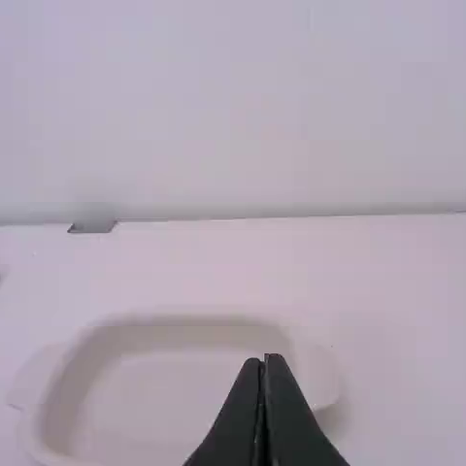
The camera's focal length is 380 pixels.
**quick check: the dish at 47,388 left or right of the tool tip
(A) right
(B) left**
B

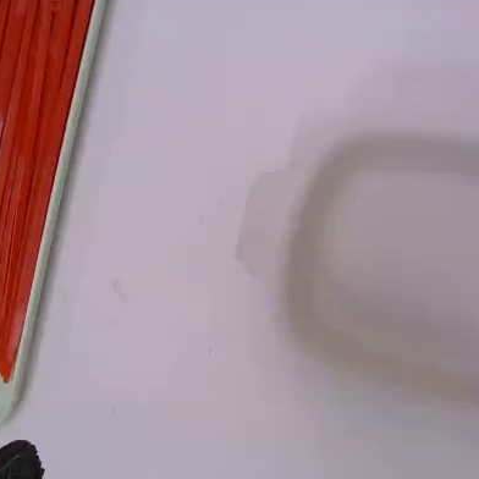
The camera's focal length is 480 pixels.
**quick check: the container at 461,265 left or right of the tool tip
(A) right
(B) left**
A

